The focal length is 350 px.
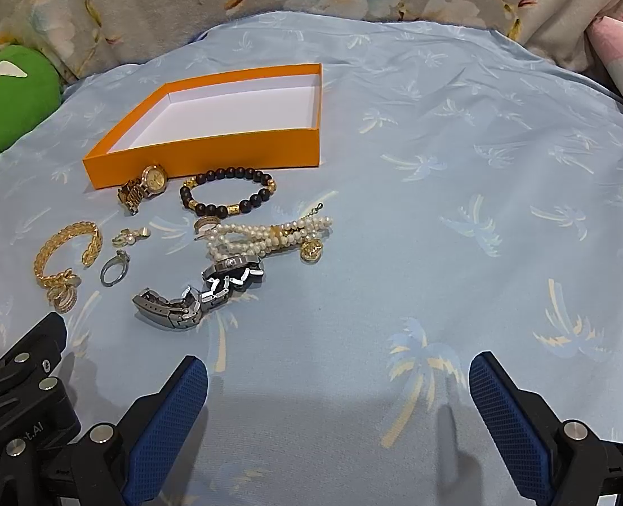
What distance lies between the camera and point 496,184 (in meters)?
0.231

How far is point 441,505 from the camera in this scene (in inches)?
3.73

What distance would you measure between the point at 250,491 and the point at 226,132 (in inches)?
11.94

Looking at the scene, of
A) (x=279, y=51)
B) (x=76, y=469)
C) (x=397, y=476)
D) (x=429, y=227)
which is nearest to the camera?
(x=76, y=469)

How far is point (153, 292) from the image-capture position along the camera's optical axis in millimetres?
167

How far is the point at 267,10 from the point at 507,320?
628 millimetres

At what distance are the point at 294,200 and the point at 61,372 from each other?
0.179 m

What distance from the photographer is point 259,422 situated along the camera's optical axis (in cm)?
12.5

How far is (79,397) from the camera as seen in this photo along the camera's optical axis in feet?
0.437

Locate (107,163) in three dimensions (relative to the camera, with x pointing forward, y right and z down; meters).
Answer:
(0.255, -0.175, -0.077)

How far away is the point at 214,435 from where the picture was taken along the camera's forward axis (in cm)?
12.2

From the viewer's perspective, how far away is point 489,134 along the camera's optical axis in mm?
298

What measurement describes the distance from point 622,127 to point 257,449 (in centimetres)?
61.8

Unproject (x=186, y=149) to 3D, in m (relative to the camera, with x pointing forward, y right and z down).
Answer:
(0.248, -0.097, -0.080)

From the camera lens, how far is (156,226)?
22.2 cm

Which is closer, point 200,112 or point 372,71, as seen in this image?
point 200,112

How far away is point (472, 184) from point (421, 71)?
0.872 feet

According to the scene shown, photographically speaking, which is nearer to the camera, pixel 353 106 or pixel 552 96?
pixel 353 106

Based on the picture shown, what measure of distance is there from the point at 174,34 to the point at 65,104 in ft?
0.796

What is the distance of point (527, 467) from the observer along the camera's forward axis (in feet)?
0.202

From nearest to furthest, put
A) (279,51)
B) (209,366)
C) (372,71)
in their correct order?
1. (209,366)
2. (372,71)
3. (279,51)

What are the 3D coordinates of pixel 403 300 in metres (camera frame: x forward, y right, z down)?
(0.164, 0.045, 0.023)
